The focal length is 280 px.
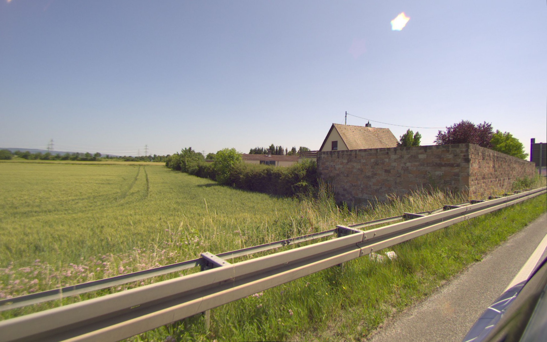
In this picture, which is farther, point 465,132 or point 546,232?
point 465,132

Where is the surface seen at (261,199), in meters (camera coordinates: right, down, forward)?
(-0.48, 1.83, 17.00)

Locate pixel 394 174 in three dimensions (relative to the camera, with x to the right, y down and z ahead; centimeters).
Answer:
(546, 30, 1237)

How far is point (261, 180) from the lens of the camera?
23.3 meters

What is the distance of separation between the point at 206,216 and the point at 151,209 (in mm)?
4258

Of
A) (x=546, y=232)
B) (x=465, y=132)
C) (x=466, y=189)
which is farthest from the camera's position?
(x=465, y=132)

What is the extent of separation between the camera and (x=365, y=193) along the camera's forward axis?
46.0ft

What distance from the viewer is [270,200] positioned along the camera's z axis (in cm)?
1643

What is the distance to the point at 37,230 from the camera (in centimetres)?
813

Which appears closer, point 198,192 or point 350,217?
point 350,217

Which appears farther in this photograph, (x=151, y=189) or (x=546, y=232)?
(x=151, y=189)

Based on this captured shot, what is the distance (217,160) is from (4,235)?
22220mm

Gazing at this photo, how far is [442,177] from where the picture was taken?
33.9ft

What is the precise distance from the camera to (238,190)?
930 inches

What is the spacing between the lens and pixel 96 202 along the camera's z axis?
1844cm

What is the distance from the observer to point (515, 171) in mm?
17510

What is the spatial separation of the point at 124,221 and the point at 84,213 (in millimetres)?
3966

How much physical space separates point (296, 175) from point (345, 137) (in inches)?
894

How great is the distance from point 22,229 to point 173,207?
650 centimetres

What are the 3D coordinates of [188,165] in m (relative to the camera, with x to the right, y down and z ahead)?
(-17.74, -0.53, 61.35)

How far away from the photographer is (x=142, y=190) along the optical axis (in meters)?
25.5

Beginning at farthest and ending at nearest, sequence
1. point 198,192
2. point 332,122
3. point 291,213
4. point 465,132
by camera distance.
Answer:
point 332,122 > point 465,132 > point 198,192 > point 291,213

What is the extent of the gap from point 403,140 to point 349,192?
31370 mm
